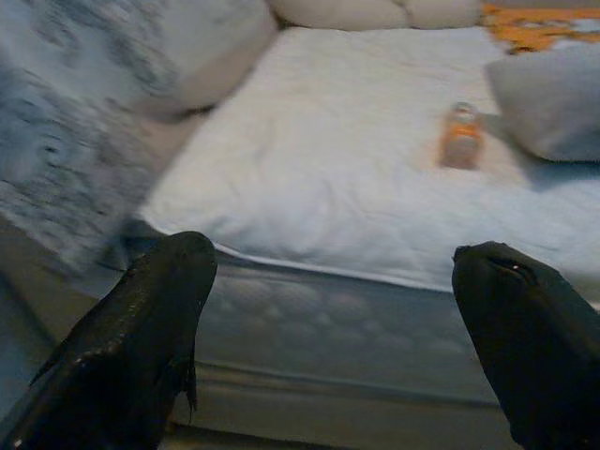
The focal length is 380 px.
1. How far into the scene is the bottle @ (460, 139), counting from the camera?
55 cm
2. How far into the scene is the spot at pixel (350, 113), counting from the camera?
73 cm
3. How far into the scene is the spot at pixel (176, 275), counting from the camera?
8 cm
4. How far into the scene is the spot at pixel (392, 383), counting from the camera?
62 cm
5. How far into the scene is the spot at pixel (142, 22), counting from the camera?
58 cm
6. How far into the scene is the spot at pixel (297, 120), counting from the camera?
71 cm
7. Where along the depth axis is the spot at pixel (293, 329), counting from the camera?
57 cm
